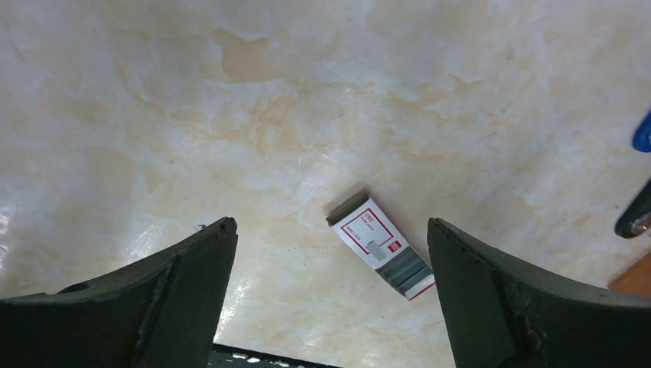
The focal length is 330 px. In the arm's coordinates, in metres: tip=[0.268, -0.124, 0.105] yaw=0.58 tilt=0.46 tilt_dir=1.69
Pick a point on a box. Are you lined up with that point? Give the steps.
Box: pixel (358, 221)
Going straight down, the gripper lands at: (301, 153)
Offset right in the image ≈ 0.039 m
Offset up in the image ≈ -0.053 m
Image right, in the arm's axes = (cos(yaw), sin(yaw)) = (cos(0.58), sin(0.58)) = (0.836, 0.548)
Image up, in the arm's axes = (-sin(yaw), cos(yaw)) = (-0.548, 0.836)
Move = offset right × image right + offset up × image up = 0.039 × (0.836, 0.548) + (-0.053) × (-0.548, 0.836) = (0.062, -0.023) m
New position = tip + move = (0.268, -0.124) + (0.062, -0.023) = (0.330, -0.147) m
Length of the move = √(0.062² + (-0.023)²) = 0.066 m
Lined up (within 0.02 m)? 0.066 ≥ 0.02, so no
